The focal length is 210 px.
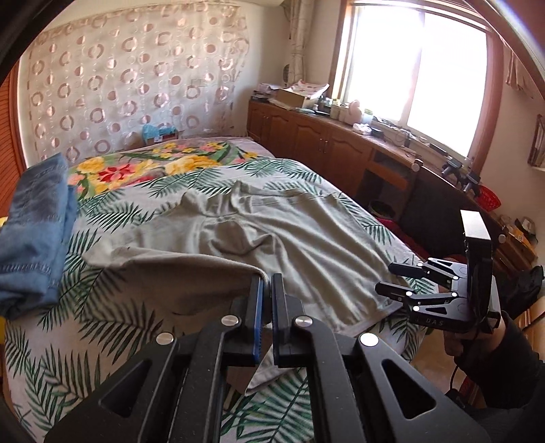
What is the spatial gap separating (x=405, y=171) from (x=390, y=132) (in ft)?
1.509

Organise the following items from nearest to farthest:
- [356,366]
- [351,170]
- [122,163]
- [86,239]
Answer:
[356,366]
[86,239]
[122,163]
[351,170]

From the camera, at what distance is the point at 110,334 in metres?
0.152

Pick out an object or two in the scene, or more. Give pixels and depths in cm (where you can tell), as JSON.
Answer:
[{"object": "wooden cabinet", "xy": [307, 136], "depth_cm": 157.5}, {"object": "palm-leaf bed cover", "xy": [85, 327]}]

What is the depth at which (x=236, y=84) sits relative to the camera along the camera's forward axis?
179.9 centimetres

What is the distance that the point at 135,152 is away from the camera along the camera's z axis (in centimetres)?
108.8

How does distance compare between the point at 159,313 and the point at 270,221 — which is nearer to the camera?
the point at 159,313

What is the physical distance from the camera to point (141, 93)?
1.355 m

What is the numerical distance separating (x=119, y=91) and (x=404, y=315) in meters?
2.221

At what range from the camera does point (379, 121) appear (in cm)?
134.5

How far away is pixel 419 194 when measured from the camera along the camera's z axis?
1.974 feet

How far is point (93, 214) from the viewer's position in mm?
276

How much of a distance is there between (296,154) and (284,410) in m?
1.791

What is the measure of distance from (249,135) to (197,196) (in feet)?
6.931

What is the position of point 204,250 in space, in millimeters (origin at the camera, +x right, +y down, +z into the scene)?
(-75, 26, 248)

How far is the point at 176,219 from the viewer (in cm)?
29.2

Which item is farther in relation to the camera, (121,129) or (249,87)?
(249,87)

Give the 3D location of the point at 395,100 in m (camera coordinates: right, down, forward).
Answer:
(1.076, -1.073, 1.264)
